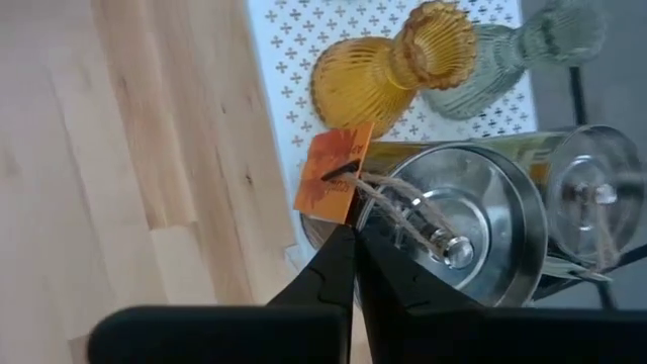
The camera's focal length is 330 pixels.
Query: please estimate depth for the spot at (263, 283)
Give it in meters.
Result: 0.342 m
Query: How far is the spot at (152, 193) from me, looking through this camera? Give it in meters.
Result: 0.308 m
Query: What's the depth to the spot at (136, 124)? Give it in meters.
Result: 0.304 m
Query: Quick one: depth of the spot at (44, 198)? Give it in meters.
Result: 0.283 m
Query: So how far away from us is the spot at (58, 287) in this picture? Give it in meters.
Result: 0.287 m
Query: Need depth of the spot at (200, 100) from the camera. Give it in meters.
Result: 0.320 m
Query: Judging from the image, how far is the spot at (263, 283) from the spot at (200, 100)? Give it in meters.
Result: 0.194 m
